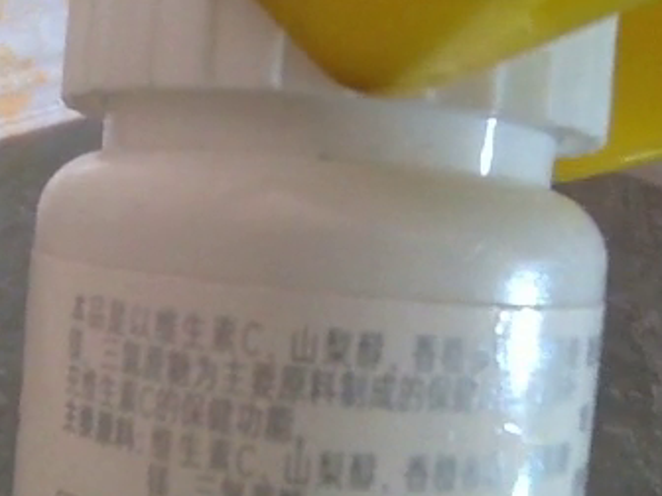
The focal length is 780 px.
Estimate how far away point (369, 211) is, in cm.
4.9
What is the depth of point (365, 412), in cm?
4.9
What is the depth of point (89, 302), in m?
0.054
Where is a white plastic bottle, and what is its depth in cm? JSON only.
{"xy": [318, 300], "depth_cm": 4.8}
